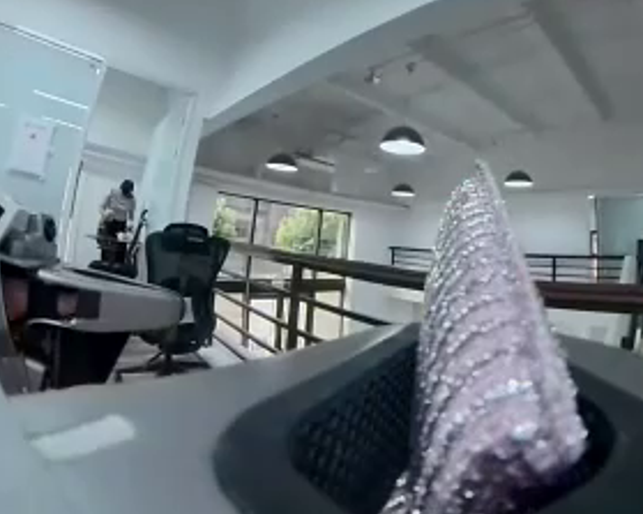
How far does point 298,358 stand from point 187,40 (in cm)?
403.5

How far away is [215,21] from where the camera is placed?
3296 millimetres

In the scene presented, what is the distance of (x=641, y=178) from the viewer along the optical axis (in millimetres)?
3662

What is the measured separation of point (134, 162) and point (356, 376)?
558.7 cm

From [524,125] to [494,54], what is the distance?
1999 millimetres

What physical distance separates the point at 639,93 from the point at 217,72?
211.97 inches

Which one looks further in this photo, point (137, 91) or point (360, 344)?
point (137, 91)

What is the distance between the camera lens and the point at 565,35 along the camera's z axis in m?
2.563

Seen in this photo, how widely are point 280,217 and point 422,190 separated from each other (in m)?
2.866

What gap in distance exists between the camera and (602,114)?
12.300ft

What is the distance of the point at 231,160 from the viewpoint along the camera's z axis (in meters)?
5.808

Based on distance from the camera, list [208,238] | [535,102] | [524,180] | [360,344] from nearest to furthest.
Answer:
[360,344]
[208,238]
[535,102]
[524,180]

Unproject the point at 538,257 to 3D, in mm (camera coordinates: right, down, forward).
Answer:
(3612, 170, 5250)

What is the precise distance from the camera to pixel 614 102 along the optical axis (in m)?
3.395

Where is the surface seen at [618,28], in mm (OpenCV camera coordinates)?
(2941, -2268, 2132)

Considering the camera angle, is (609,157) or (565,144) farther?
(565,144)

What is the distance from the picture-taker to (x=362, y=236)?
22.401 ft

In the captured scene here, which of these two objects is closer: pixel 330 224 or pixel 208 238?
pixel 208 238

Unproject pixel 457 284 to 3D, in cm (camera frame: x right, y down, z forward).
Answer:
(3.5, 0.8, 8.9)

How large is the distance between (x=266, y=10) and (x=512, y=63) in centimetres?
298.2

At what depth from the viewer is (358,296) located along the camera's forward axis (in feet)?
20.100

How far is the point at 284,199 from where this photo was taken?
6359mm

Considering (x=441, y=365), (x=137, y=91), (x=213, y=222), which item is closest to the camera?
(x=441, y=365)
